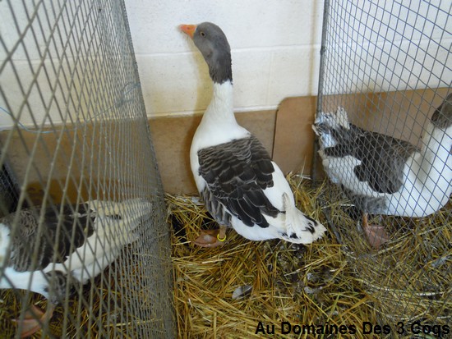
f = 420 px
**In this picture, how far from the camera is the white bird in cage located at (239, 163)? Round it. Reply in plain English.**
From the lens, the white bird in cage located at (239, 163) is about 1.3 m away.

